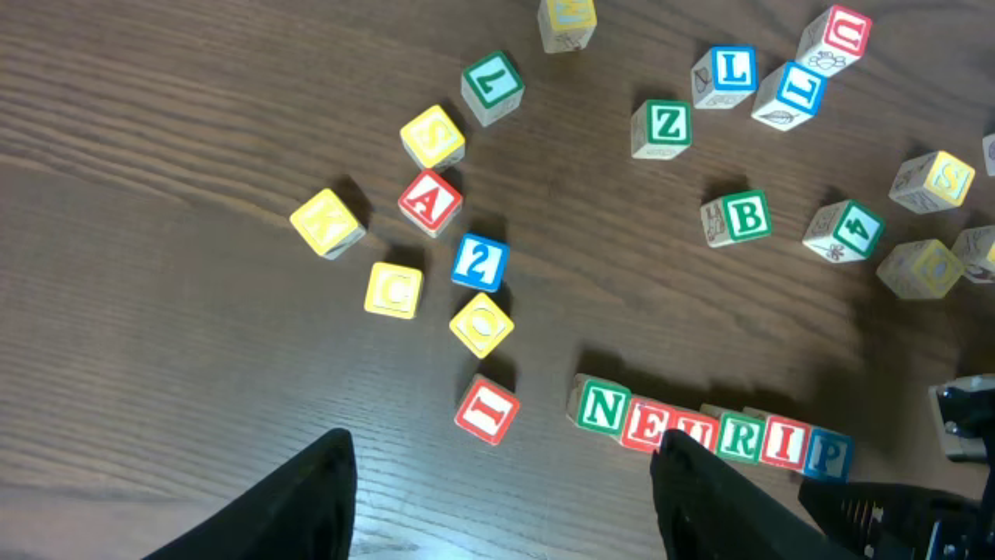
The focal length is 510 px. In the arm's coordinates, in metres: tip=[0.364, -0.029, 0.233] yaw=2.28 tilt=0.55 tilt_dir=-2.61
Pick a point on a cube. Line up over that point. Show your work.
Cube: at (844, 232)
Spot straight below the gripper: (458, 363)
Offset right in the picture ~ 0.252 m
Offset up in the picture ~ 0.088 m
Picture right, in the arm's axes = (cos(yaw), sin(yaw)) = (cos(2.28), sin(2.28)) = (-0.651, 0.759)
Picture up, in the arm's axes = (-sin(yaw), cos(yaw)) = (-0.759, -0.651)
Move = offset right * picture right + offset up * picture up = 0.252 * (-0.651, 0.759) + 0.088 * (-0.759, -0.651) = (-0.231, 0.134) m
Target = tip + move = (0.364, -0.029) + (-0.231, 0.134) = (0.133, 0.105) m
Length of the move = sqrt((-0.231)**2 + 0.134**2) = 0.267 m
Already lined up (within 0.02 m)? 0.267 >= 0.02, so no
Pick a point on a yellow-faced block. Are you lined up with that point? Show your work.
Yellow-faced block: at (482, 325)
Spot straight below the gripper: (458, 363)
Offset right in the picture ~ 0.013 m
Offset up in the picture ~ 0.024 m
Picture right, in the arm's axes = (cos(yaw), sin(yaw)) = (cos(2.28), sin(2.28)) = (-0.651, 0.759)
Picture up, in the arm's axes = (-sin(yaw), cos(yaw)) = (-0.759, -0.651)
Move = offset right * picture right + offset up * picture up = 0.013 * (-0.651, 0.759) + 0.024 * (-0.759, -0.651) = (-0.027, -0.006) m
Target = tip + move = (0.364, -0.029) + (-0.027, -0.006) = (0.337, -0.035) m
Length of the move = sqrt((-0.027)**2 + (-0.006)**2) = 0.028 m
Lined up (within 0.02 m)? 0.028 >= 0.02, so no
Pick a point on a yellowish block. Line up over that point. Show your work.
Yellowish block: at (432, 139)
Spot straight below the gripper: (458, 363)
Offset right in the picture ~ -0.019 m
Offset up in the picture ~ 0.139 m
Picture right, in the arm's axes = (cos(yaw), sin(yaw)) = (cos(2.28), sin(2.28)) = (-0.651, 0.759)
Picture up, in the arm's axes = (-sin(yaw), cos(yaw)) = (-0.759, -0.651)
Move = offset right * picture right + offset up * picture up = -0.019 * (-0.651, 0.759) + 0.139 * (-0.759, -0.651) = (-0.093, -0.105) m
Target = tip + move = (0.364, -0.029) + (-0.093, -0.105) = (0.271, -0.134) m
Length of the move = sqrt((-0.093)**2 + (-0.105)**2) = 0.140 m
Already lined up (within 0.02 m)? 0.140 >= 0.02, so no
